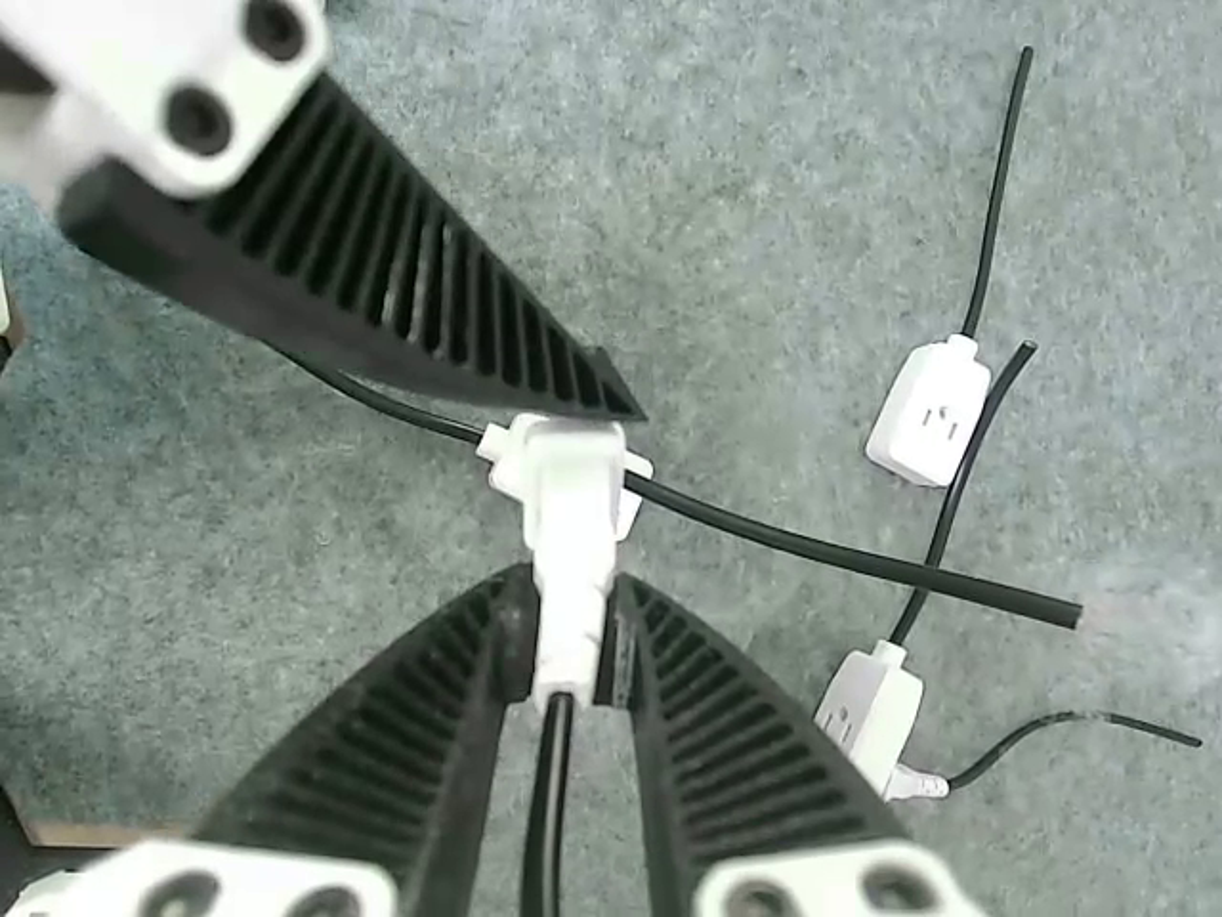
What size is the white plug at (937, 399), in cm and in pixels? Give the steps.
Physical span ≈ 5.9 cm
Edge pixels: (902, 477), (967, 336)
Span in pixels = √((967 - 902)² + (477 - 336)²) = 155 px
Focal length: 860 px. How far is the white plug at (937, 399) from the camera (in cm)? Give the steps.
Depth = focal length × physical span / span in pixels = 860 × 5.9 / 155 = 32.7 cm
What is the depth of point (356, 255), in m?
0.09
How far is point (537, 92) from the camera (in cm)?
29.8
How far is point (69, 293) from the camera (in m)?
0.26
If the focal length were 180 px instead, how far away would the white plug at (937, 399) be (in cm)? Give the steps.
Depth = focal length × physical span / span in pixels = 180 × 5.9 / 155 = 6.9 cm
